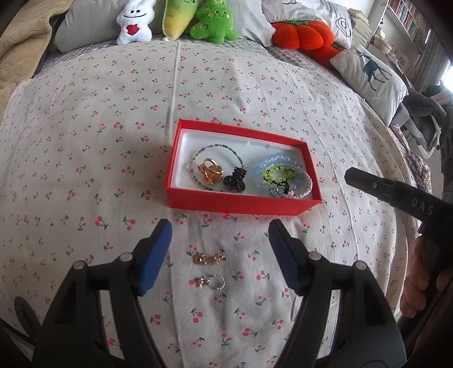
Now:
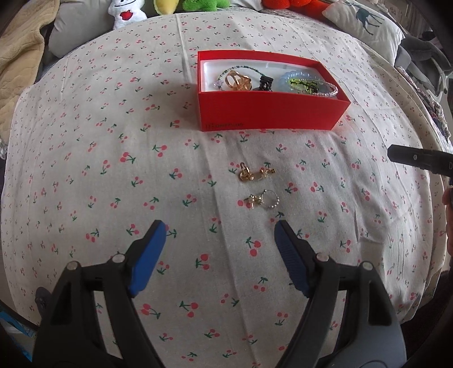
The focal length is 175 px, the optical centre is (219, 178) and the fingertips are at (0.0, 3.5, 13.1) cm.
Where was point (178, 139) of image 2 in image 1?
[146, 215]
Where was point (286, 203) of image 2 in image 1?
[230, 287]
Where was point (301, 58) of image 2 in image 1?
[288, 133]
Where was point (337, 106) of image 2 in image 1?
[307, 203]
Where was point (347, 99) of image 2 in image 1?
[319, 196]
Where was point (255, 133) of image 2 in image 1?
[218, 219]
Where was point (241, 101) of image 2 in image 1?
[206, 199]
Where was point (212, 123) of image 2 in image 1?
[179, 205]
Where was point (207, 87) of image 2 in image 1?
[179, 170]
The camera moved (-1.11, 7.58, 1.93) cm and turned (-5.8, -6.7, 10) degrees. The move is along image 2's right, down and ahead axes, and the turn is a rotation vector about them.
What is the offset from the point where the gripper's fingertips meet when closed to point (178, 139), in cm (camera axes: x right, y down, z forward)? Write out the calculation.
Match in image 1: (146, 215)
Lens distortion: too large to triangulate
Depth by eye: about 17.7 cm
Right of the camera: about -4.3 cm
Down from the camera: about -4.1 cm
Offset = (right, down, depth) - fingertips = (-4.3, -4.1, 17.7) - (0.0, 3.5, 13.1) = (-4.3, -7.6, 4.6) cm
If I closed now, would that point be between the fingertips? no
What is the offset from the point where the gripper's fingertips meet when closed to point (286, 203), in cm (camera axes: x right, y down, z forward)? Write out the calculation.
Match in image 1: (230, 287)
Lens distortion: too large to triangulate
Depth by eye: about 15.6 cm
Right of the camera: about 6.4 cm
Down from the camera: about 2.4 cm
Offset = (right, down, depth) - fingertips = (6.4, 2.4, 15.6) - (0.0, 3.5, 13.1) = (6.4, -1.1, 2.5) cm
If I closed now, would that point be between the fingertips? no
